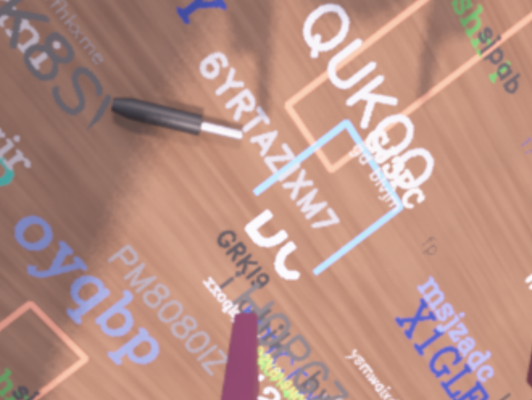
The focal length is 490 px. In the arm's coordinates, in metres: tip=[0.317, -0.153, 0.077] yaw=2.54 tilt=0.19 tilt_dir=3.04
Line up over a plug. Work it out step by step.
Plug: pixel (168, 118)
Going straight down, the gripper lands at: (287, 240)
Offset right in the picture ≈ -0.050 m
Offset up in the picture ≈ 0.055 m
Picture right, in the arm's axes = (cos(yaw), sin(yaw)) = (cos(2.54), sin(2.54)) = (-0.824, 0.566)
Picture up, in the arm's axes = (-sin(yaw), cos(yaw)) = (-0.566, -0.824)
Move = offset right * picture right + offset up * picture up = -0.050 * (-0.824, 0.566) + 0.055 * (-0.566, -0.824) = (0.010, -0.074) m
Goal = tip + move = (0.317, -0.153) + (0.010, -0.074) = (0.327, -0.227) m
Distance to move = sqrt(0.010^2 + (-0.074)^2) = 0.075 m
Already lined up (within 0.02 m)? 0.075 >= 0.02, so no
